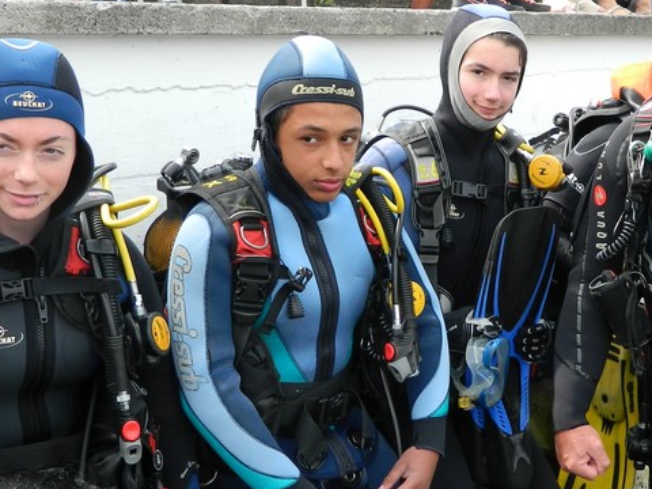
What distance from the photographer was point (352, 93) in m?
2.37

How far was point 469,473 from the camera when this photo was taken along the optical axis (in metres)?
2.76

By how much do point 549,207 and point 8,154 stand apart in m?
1.55

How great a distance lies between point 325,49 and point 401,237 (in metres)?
0.52

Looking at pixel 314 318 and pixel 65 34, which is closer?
pixel 314 318

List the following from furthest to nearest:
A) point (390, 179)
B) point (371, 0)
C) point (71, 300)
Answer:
1. point (371, 0)
2. point (390, 179)
3. point (71, 300)

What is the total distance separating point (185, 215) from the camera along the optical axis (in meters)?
2.47

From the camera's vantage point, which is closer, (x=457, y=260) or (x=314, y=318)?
(x=314, y=318)

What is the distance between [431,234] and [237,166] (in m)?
0.60

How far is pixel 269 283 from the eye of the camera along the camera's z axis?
2.26 metres

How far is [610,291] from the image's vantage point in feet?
8.09

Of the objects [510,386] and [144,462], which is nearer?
[144,462]

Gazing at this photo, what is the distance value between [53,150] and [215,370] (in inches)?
23.7

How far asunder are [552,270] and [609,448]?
3.10 feet

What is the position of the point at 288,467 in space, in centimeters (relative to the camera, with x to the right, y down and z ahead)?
(-9, 53, 222)

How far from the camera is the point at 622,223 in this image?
2431mm

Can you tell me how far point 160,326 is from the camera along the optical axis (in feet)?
7.25

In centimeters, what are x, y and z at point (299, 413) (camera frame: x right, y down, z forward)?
(-7, 43, 238)

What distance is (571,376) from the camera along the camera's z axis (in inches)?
100

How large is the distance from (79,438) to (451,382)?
1.07m

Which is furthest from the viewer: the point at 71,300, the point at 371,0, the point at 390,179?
the point at 371,0

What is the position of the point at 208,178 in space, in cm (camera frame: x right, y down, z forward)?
(-29, -16, 244)

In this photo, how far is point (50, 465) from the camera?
7.06ft
